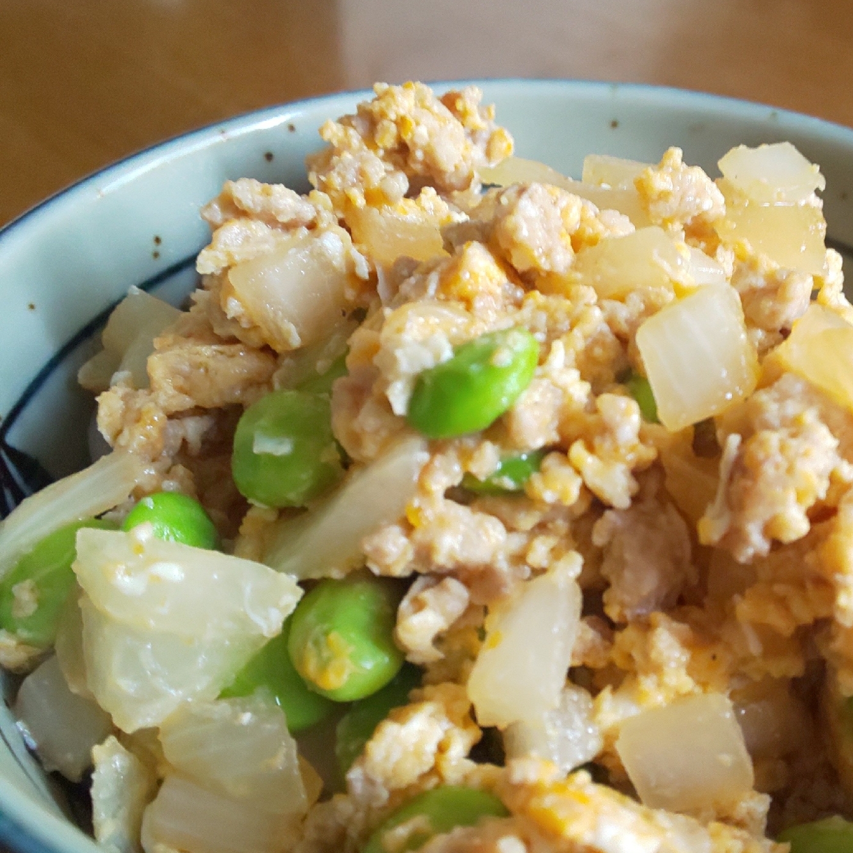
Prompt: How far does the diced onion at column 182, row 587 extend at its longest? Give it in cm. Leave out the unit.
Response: 2.1

